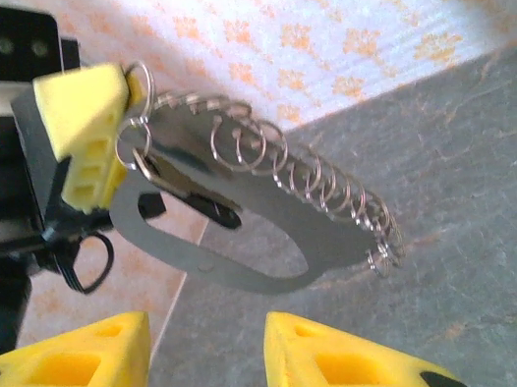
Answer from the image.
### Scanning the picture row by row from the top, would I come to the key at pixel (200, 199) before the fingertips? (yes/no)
Yes

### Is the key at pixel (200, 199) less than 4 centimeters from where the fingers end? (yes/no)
No

